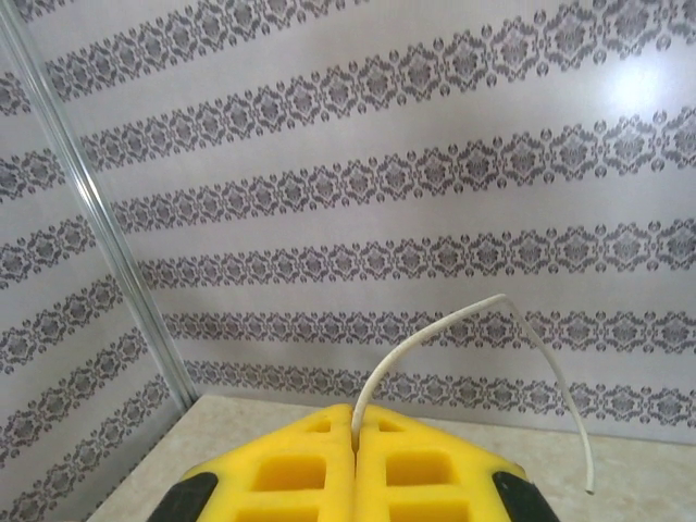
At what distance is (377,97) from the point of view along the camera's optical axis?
1.955 feet

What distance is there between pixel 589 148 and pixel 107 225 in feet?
2.911

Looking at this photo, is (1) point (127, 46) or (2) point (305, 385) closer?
(1) point (127, 46)

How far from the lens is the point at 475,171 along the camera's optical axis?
0.592 meters

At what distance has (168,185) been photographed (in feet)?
2.634

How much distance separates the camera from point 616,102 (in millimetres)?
496

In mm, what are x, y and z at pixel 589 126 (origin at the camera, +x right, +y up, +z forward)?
(295, 169, 517)

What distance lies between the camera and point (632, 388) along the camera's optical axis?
64.6cm

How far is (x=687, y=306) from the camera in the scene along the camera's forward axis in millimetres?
565

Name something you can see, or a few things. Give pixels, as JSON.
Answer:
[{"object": "white cable", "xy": [436, 323]}]

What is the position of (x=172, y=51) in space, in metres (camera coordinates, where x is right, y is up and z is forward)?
(-0.281, 0.341, 0.676)

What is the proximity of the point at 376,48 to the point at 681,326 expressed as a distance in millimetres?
561

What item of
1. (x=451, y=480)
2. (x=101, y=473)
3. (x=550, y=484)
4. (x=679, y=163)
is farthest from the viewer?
(x=101, y=473)

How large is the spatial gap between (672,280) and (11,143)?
1.063m

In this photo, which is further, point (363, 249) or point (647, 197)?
point (363, 249)

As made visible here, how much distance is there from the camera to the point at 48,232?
2.607 ft

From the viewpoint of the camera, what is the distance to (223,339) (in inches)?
37.26

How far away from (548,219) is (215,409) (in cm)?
82.4
